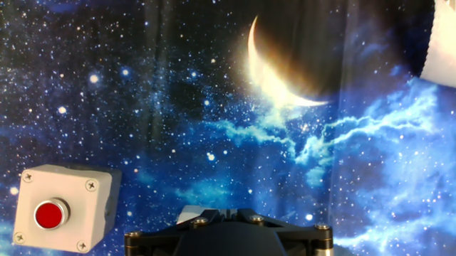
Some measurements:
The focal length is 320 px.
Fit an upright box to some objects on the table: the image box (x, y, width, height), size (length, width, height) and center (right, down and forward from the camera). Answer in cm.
white box with red button: [13, 164, 108, 89]; [7.9, 7.7, 9.4]; [-16.5, 7.9, 34.7] cm

